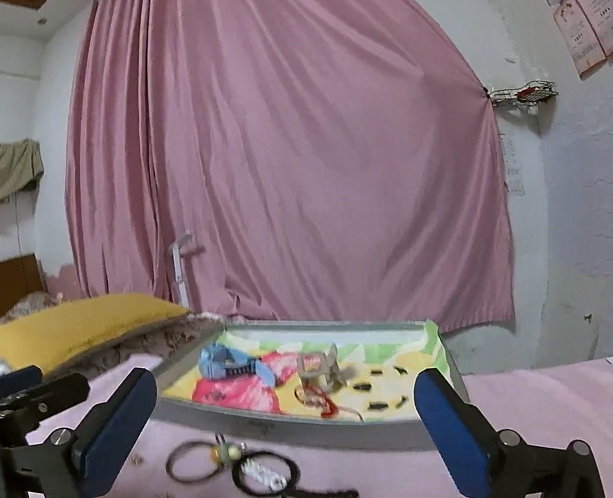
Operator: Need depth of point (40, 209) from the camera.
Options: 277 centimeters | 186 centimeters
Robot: 186 centimeters
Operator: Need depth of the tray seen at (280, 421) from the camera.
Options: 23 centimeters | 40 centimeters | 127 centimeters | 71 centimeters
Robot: 23 centimeters
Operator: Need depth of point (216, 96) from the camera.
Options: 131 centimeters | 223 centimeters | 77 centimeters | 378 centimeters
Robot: 131 centimeters
